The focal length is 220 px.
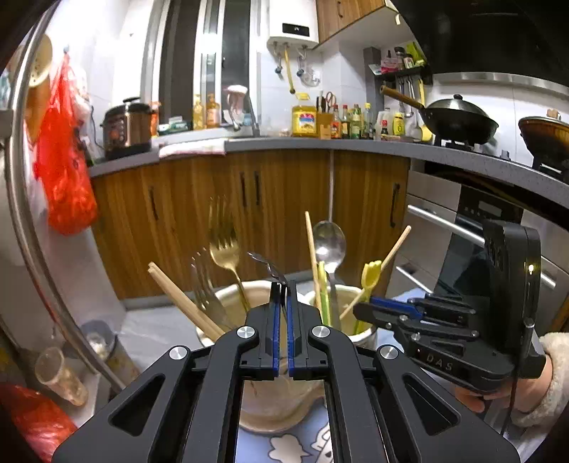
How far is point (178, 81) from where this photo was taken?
44.74 inches

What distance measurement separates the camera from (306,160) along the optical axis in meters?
0.967

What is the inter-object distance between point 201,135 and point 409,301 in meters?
1.431

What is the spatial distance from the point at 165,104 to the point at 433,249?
171.0 cm

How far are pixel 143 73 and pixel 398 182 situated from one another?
153.3 centimetres

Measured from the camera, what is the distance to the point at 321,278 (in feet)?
0.726

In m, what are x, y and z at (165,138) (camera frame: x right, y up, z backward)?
(-0.760, 0.620, -1.146)

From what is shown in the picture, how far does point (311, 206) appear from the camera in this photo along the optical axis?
106.3 cm

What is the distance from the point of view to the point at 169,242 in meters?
0.894

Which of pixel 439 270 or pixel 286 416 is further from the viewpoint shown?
pixel 439 270

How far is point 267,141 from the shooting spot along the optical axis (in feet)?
2.802

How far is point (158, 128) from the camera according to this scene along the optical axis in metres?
1.143

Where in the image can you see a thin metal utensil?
(269, 267)

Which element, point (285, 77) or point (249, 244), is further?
point (285, 77)

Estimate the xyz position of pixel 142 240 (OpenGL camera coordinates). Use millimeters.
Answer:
(-648, -22, -842)

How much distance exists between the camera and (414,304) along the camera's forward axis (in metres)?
0.168

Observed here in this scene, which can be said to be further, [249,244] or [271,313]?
[249,244]

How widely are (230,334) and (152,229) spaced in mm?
955
